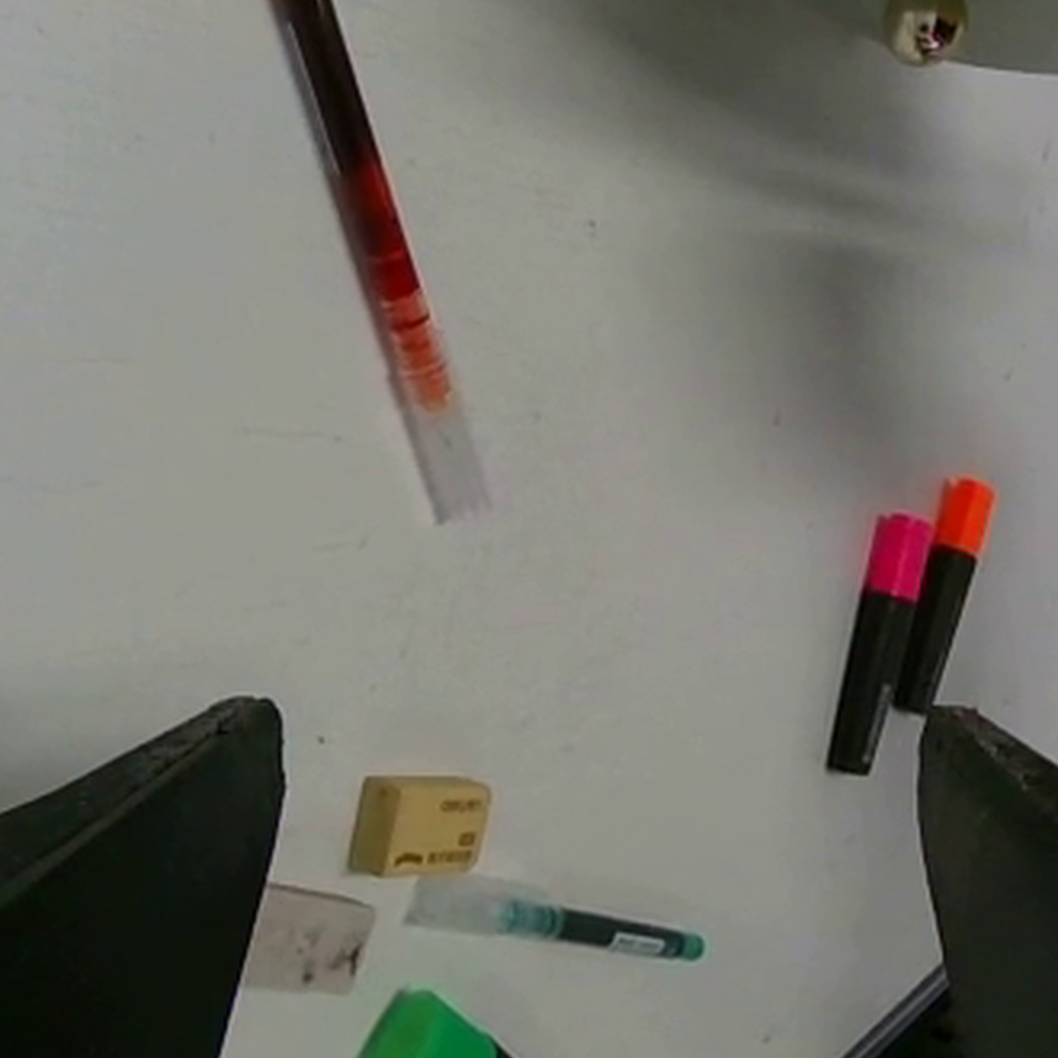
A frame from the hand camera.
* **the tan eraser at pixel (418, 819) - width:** 2.4 cm
